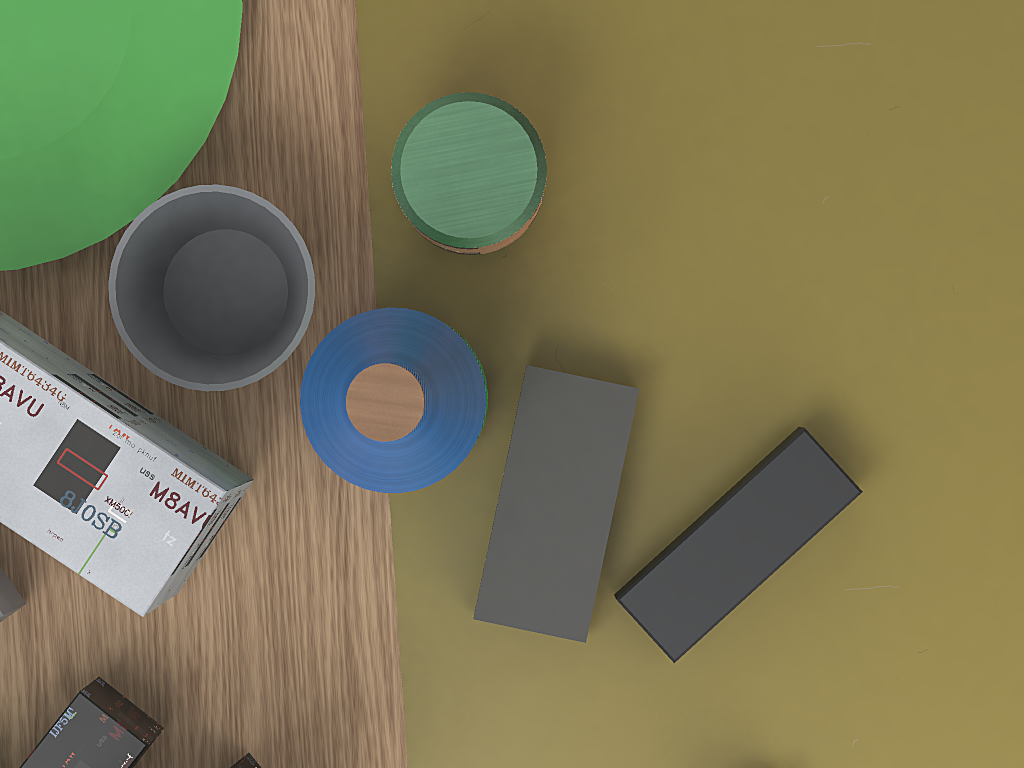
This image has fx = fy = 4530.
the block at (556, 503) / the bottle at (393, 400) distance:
27cm
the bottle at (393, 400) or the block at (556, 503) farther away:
the block
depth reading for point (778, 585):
204cm
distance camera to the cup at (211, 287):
203cm
